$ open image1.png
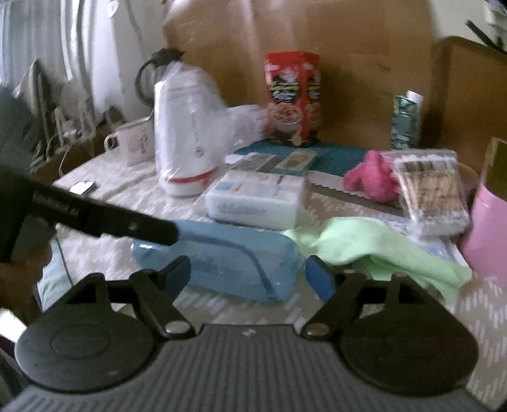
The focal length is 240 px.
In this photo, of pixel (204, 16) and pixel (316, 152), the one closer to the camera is pixel (316, 152).
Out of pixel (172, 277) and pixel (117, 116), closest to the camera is pixel (172, 277).
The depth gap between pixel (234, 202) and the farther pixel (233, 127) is 4 inches.
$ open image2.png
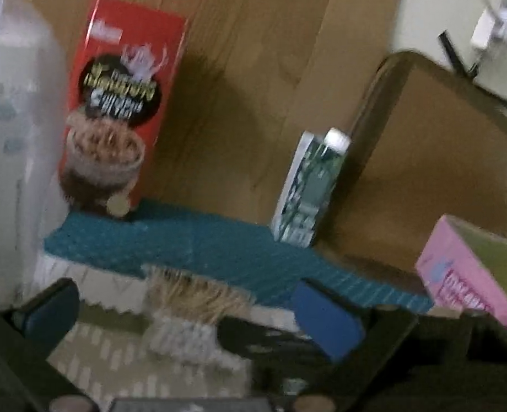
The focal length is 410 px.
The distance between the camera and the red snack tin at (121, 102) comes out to 12 inches.
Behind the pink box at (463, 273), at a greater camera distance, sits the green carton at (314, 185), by 3 inches.
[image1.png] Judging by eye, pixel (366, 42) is 13 inches from the camera.
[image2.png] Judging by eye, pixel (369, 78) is 18 inches from the camera.
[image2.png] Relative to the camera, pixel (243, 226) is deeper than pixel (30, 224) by 13 inches.
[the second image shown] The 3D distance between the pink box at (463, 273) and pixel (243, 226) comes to 9 inches.
